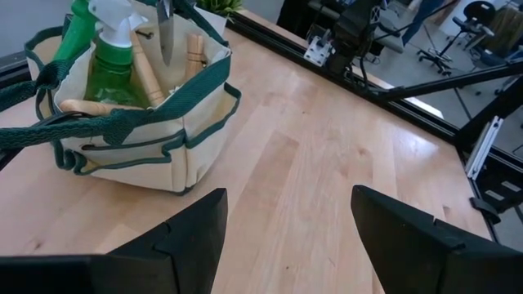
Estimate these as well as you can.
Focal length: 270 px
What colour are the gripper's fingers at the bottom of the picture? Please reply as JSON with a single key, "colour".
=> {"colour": "black"}
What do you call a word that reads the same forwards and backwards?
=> A palindrome
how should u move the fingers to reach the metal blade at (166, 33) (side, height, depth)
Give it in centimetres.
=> 11.4 centimeters left, 7.7 centimeters up, 20.8 centimeters forward
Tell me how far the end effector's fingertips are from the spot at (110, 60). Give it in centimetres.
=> 22.8 centimeters
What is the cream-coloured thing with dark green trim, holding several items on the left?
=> A fabric tote bag
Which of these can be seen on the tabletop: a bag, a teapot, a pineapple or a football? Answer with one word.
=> Bag
